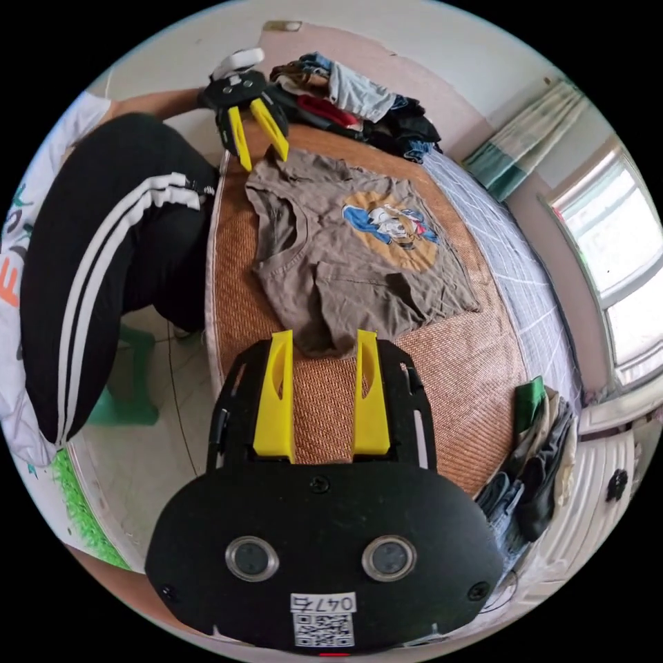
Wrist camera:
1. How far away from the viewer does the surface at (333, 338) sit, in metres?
0.258
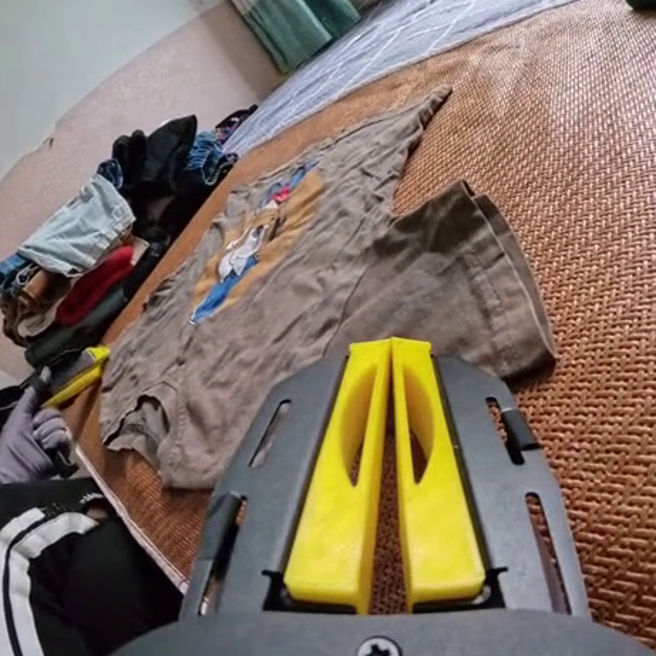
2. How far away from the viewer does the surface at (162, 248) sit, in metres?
0.995
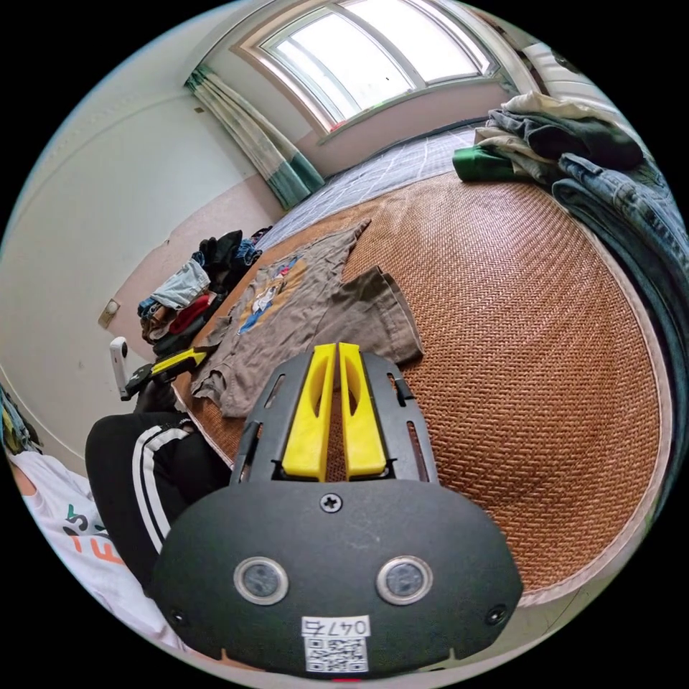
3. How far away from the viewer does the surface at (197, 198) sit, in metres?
1.361
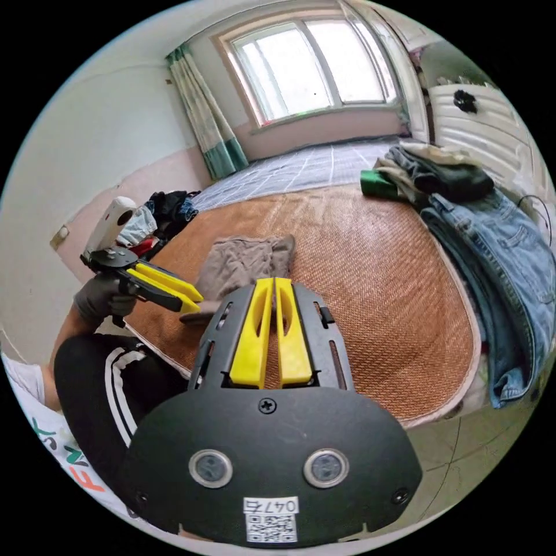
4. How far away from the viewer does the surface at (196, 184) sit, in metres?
1.968
